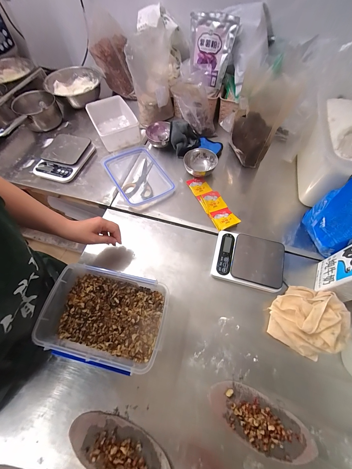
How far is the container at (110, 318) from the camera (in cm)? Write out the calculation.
Opposite edges: (42, 308), (161, 343)
Physical size ≈ 28.3 cm
Apparent size = √((161 − 42)² + (343 − 308)²) = 124 px
Focal length ≈ 200 px
Distance = focal length × physical size / apparent size = 200 × 28.3 / 124 = 45.6 cm
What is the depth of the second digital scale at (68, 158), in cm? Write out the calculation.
Opposite edges: (79, 137), (47, 179)
Physical size ≈ 19.3 cm
Apparent size = √((79 − 47)² + (179 − 137)²) = 53 px
Distance = focal length × physical size / apparent size = 200 × 19.3 / 53 = 72.8 cm
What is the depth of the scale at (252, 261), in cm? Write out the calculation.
Opposite edges: (214, 252), (283, 269)
Physical size ≈ 19.0 cm
Apparent size = √((283 − 214)² + (269 − 252)²) = 71 px
Distance = focal length × physical size / apparent size = 200 × 19.0 / 71 = 53.5 cm
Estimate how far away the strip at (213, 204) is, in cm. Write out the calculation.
Opposite edges: (195, 178), (230, 227)
Physical size ≈ 19.1 cm
Apparent size = √((230 − 195)² + (227 − 178)²) = 60 px
Distance = focal length × physical size / apparent size = 200 × 19.1 / 60 = 63.7 cm
